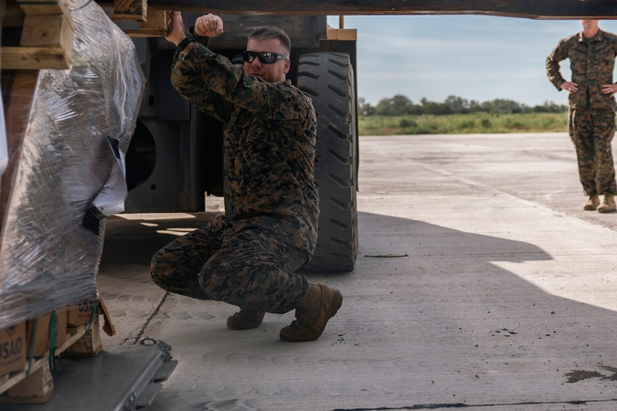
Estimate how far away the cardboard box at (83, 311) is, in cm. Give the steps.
Endpoints: (67, 309), (95, 309)
Actual size ≈ 8.9 cm
Size in the image = 95 − 67 = 28 px
Focal length ≈ 790 px
Depth = focal length × actual size ÷ size in the image = 790 × 8.9 ÷ 28 = 251.1 cm
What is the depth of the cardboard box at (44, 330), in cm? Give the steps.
Endpoints: (66, 308), (27, 357)
Actual size ≈ 17.6 cm
Size in the image = √((66 − 27)² + (357 − 308)²) = 63 px
Depth = focal length × actual size ÷ size in the image = 790 × 17.6 ÷ 63 = 220.7 cm
